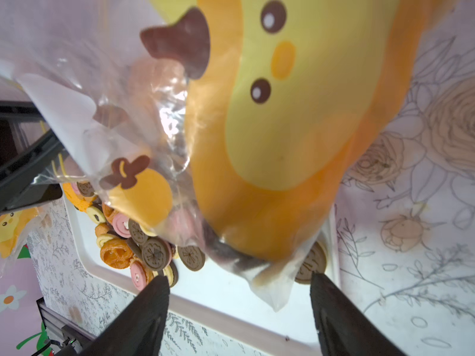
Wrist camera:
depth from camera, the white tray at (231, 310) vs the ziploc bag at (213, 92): farther
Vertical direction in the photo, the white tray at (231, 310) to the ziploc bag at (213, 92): up.
